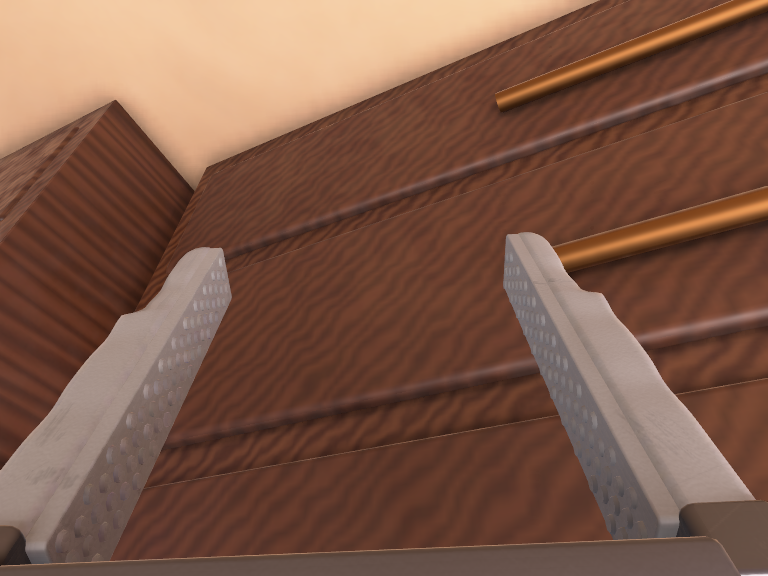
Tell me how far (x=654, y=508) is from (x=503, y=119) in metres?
0.582

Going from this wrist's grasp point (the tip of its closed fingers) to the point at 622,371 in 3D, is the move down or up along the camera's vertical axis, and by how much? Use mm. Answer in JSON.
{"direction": "down", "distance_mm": 21}

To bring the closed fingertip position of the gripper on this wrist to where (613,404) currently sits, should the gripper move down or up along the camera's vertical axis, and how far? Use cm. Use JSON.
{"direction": "down", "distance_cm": 2.6}

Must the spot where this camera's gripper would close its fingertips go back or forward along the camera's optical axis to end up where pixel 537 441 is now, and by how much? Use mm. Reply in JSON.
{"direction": "forward", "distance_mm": 184}

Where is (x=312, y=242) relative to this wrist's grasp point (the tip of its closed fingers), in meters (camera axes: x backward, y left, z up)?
(-0.479, 0.076, 0.045)

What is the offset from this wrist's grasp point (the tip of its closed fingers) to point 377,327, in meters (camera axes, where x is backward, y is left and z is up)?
(-0.317, 0.000, -0.040)

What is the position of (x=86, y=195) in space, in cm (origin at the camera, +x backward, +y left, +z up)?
(-77.2, 40.1, 12.5)

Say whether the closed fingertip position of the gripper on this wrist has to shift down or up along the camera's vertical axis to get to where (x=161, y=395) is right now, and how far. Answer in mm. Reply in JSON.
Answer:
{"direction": "down", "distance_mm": 28}

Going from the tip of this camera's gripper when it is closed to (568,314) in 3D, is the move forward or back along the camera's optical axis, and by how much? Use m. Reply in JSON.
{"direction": "back", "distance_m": 0.047}

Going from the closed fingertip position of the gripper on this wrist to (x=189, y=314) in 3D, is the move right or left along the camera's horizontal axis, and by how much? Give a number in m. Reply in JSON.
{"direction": "left", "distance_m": 0.040}

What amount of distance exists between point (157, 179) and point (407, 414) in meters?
0.667

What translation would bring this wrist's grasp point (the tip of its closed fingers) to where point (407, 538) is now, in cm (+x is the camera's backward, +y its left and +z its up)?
(-18.0, -2.0, -15.9)

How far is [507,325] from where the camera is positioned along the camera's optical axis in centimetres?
42.3

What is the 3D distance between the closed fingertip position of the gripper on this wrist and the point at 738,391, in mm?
261

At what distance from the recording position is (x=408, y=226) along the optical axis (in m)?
0.561

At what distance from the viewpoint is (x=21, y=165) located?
2.746 feet

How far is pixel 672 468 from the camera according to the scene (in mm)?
82

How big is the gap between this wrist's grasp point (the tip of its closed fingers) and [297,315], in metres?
0.387

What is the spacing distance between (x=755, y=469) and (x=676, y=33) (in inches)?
17.01

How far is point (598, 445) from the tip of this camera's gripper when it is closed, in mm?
90
